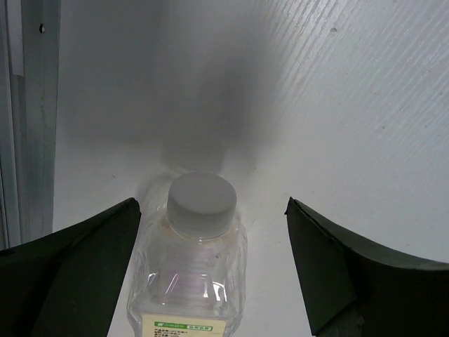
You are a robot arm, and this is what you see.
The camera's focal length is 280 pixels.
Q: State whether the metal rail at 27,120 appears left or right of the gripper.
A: The answer is left.
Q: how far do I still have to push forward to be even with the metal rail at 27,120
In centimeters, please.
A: 5.2 cm or so.
